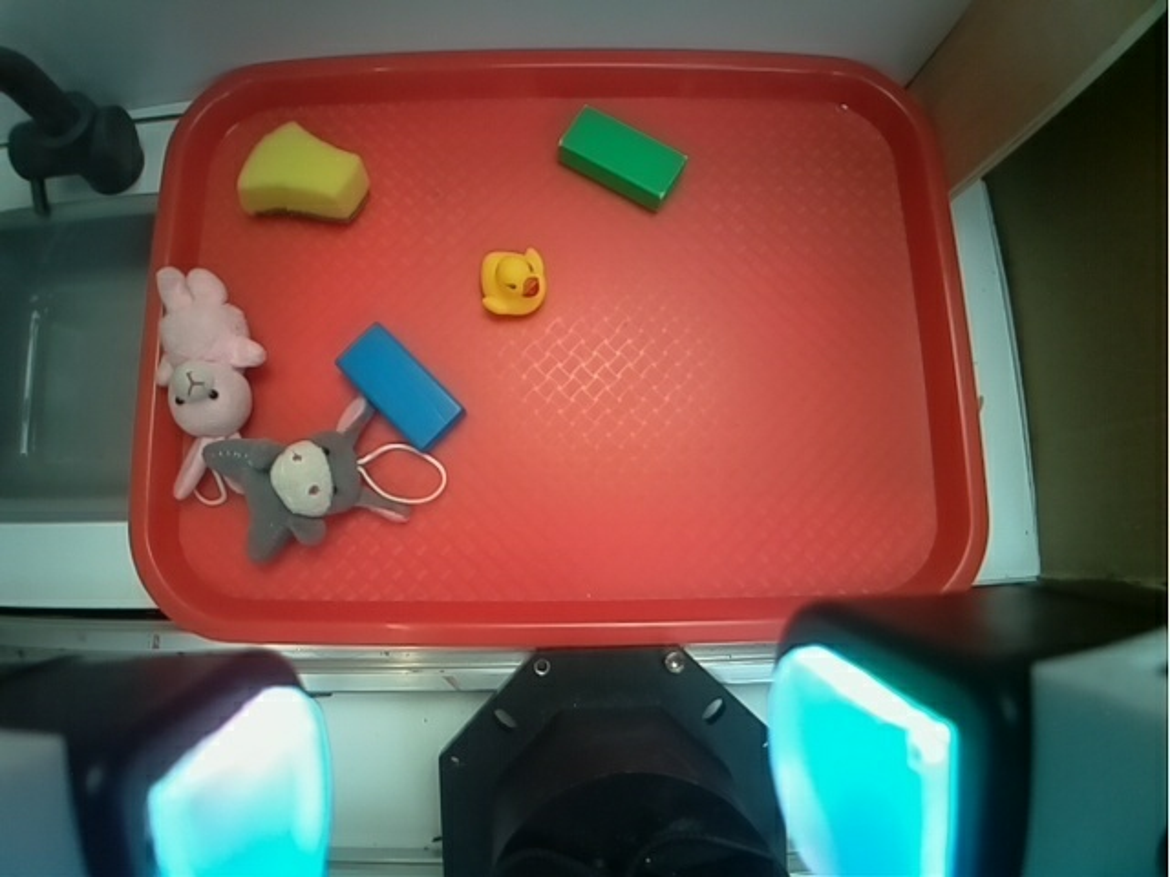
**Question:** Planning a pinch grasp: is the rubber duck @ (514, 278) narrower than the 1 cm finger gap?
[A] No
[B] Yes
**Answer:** A

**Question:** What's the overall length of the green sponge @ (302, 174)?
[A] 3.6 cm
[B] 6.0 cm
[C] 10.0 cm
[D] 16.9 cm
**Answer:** B

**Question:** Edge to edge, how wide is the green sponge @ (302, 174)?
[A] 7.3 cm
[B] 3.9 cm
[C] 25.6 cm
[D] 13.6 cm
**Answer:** B

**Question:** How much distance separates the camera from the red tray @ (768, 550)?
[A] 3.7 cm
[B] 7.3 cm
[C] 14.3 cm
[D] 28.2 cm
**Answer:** D

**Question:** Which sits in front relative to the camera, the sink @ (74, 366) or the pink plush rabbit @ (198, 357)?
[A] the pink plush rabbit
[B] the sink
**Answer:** A

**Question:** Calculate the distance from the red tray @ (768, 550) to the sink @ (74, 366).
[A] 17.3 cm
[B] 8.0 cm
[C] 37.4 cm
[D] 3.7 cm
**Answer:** C

